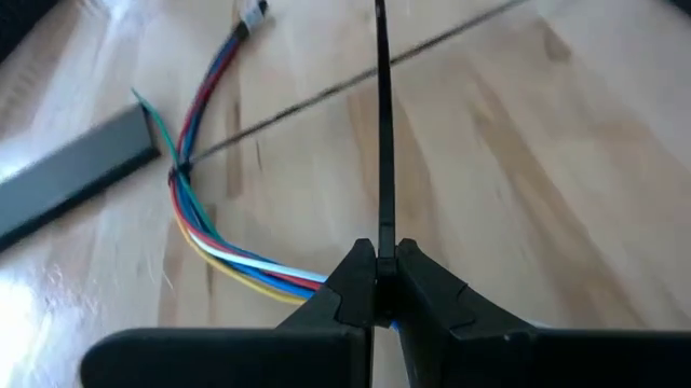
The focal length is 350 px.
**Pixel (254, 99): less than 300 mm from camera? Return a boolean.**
true

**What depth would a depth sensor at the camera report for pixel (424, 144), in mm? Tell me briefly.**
I'd estimate 169 mm.

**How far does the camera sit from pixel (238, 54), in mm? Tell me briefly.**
I'd say 250 mm.

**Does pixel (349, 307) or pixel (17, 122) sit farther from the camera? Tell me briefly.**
pixel (17, 122)

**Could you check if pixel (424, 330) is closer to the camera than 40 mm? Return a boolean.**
false

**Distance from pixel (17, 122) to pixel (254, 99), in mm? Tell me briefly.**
My estimate is 216 mm.

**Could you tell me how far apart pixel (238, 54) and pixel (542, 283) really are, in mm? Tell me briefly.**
They're about 236 mm apart.

